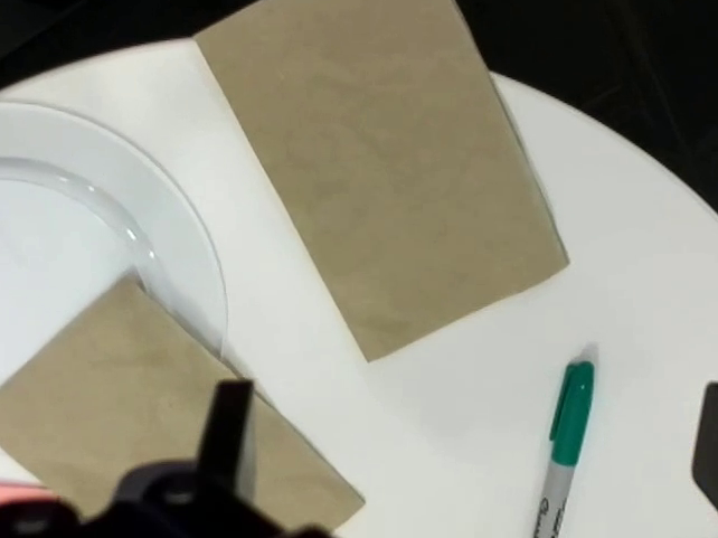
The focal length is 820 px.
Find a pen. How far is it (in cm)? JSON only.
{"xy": [574, 402], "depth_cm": 38.4}
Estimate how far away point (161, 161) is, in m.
0.357
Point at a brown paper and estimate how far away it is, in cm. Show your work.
Pixel: (350, 72)
Endpoints: (282, 202), (494, 90)
Apparent size = √((494 - 282)² + (202 - 90)²) = 240 px
Actual size ≈ 10.2 cm
Distance from the camera = focal length · actual size / apparent size = 820 · 10.2 / 240 = 34.9 cm
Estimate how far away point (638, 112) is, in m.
1.077
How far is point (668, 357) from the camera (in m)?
0.387
